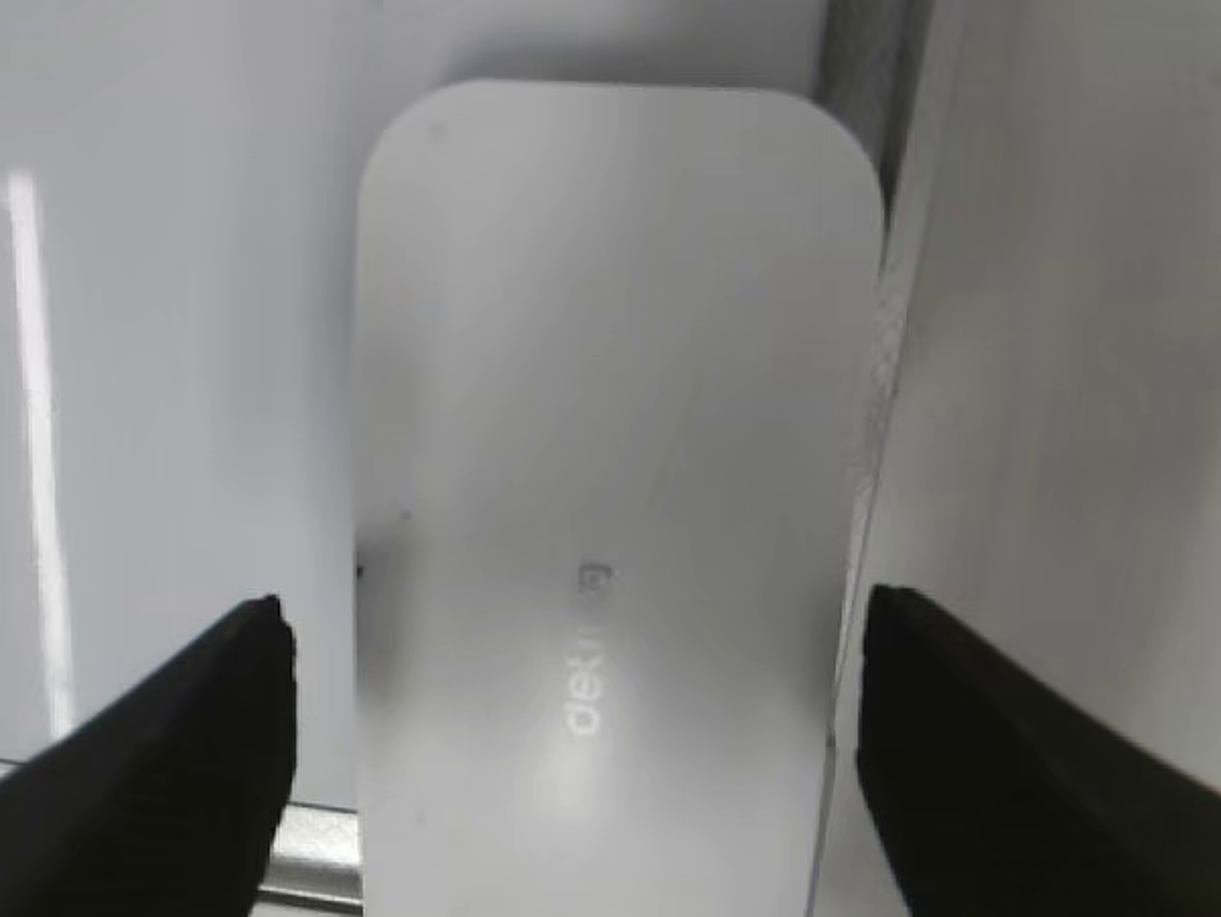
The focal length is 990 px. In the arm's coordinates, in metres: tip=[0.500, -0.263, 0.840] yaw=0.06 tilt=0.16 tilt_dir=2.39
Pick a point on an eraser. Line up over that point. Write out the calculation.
Eraser: pixel (611, 550)
Where the gripper would land: (574, 650)
Offset right in the image: about 0.004 m
Offset up in the image: about 0.013 m
Image right, in the arm's axes = (cos(yaw), sin(yaw)) = (cos(0.06), sin(0.06)) = (0.998, 0.060)
Image up, in the arm's axes = (-sin(yaw), cos(yaw)) = (-0.060, 0.998)
Move = offset right * image right + offset up * image up = 0.004 * (0.998, 0.060) + 0.013 * (-0.060, 0.998) = (0.003, 0.013) m
Target = tip + move = (0.500, -0.263) + (0.003, 0.013) = (0.503, -0.250) m
Length of the move = sqrt(0.003^2 + 0.013^2) = 0.013 m
Lined up to begin with (within 0.02 m)? 0.013 < 0.02, so yes
